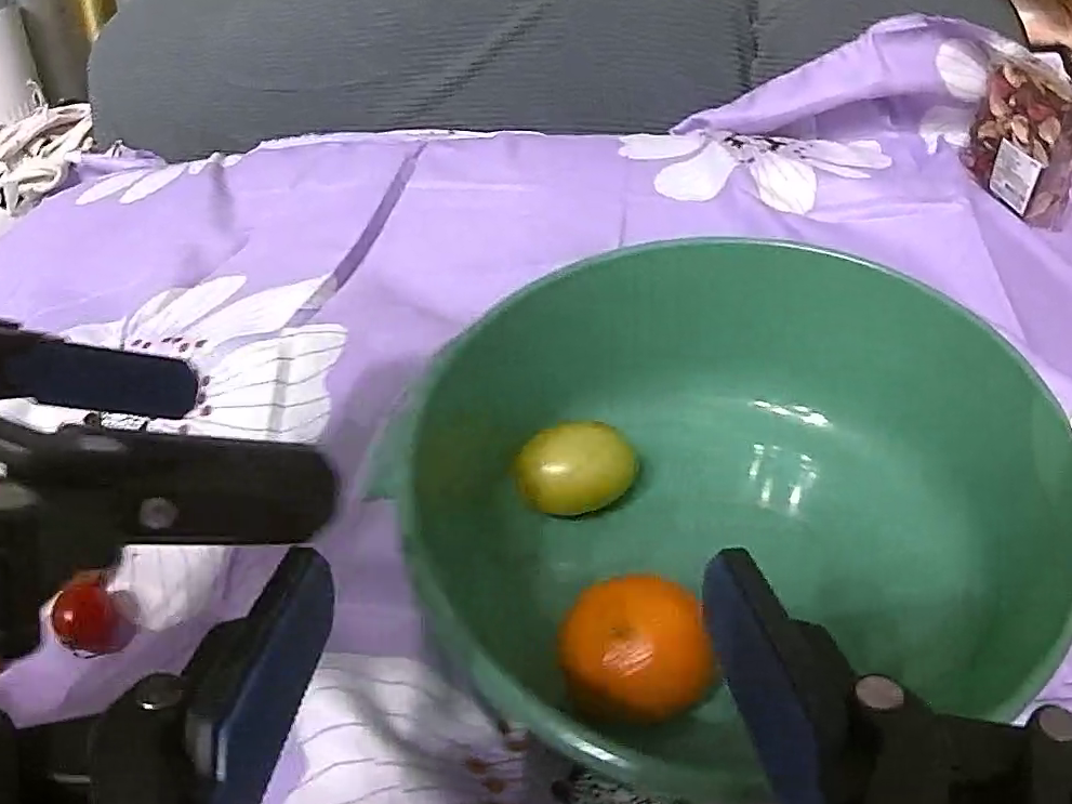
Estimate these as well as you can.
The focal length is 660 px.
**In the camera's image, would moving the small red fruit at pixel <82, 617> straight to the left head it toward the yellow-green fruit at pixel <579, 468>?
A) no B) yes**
A) no

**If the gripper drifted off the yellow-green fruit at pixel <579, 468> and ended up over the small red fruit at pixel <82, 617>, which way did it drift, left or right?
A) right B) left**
B) left

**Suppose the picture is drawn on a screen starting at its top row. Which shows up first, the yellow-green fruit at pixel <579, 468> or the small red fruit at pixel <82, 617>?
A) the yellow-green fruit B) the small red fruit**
A) the yellow-green fruit

